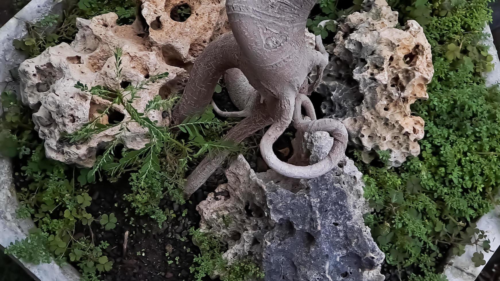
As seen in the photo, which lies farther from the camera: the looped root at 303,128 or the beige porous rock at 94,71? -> beige porous rock
